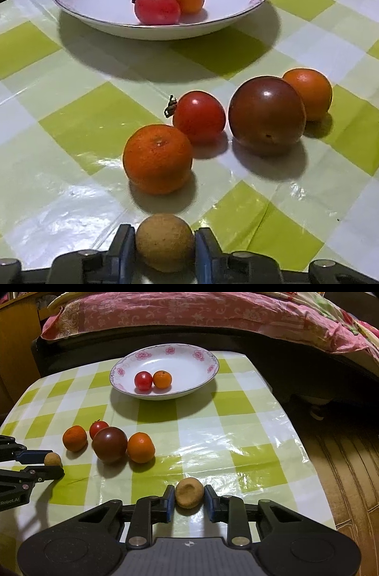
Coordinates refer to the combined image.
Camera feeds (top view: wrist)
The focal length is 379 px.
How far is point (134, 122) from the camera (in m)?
0.23
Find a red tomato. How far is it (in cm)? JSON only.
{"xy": [157, 6], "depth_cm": 26.2}
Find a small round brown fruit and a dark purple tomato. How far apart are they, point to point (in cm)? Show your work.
Small round brown fruit: pixel (165, 241), depth ≈ 14.4 cm
Dark purple tomato: pixel (267, 116), depth ≈ 18.4 cm
Difference across the image ≈ 7.3 cm
Depth difference = 18.4 - 14.4 = 4.0 cm
Distance = √(difference across the image² + depth difference²) = √(7.3² + 4.0²) = 8.3 cm
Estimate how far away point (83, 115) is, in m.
0.23
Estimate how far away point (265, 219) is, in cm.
18.0
